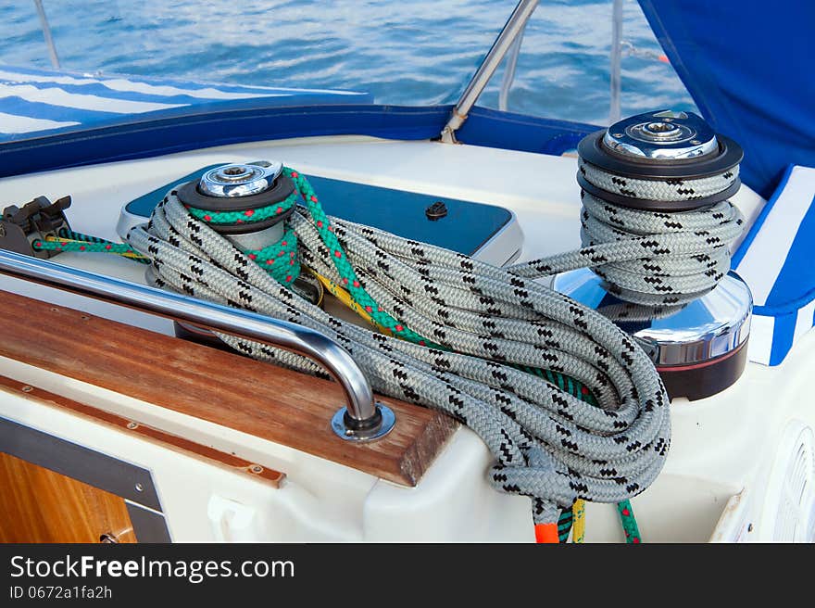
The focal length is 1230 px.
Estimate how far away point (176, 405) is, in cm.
92.5
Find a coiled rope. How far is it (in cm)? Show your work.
Pixel: (457, 344)
Edges: (156, 214), (665, 432)
Apparent size = sqrt((665 - 156)^2 + (432 - 214)^2) = 554 px
Physical size ≈ 45.1 cm
Depth = focal length * physical size / apparent size = 1230 * 45.1 / 554 = 100.1 cm
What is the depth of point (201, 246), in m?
1.016
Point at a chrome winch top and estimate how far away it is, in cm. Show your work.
Pixel: (661, 136)
Edges: (603, 136), (715, 136)
Apparent size = 715 - 603 = 112 px
Physical size ≈ 9.3 cm
Depth = focal length * physical size / apparent size = 1230 * 9.3 / 112 = 102.1 cm
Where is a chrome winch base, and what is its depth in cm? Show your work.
Pixel: (678, 332)
Edges: (552, 284), (745, 356)
Apparent size = sqrt((745 - 552)^2 + (356 - 284)^2) = 206 px
Physical size ≈ 17.5 cm
Depth = focal length * physical size / apparent size = 1230 * 17.5 / 206 = 104.5 cm
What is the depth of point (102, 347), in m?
0.997
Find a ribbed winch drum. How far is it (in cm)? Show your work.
Pixel: (667, 196)
Edges: (639, 116), (697, 397)
Apparent size = sqrt((697 - 639)^2 + (397 - 116)^2) = 287 px
Physical size ≈ 24.0 cm
Depth = focal length * physical size / apparent size = 1230 * 24.0 / 287 = 102.9 cm
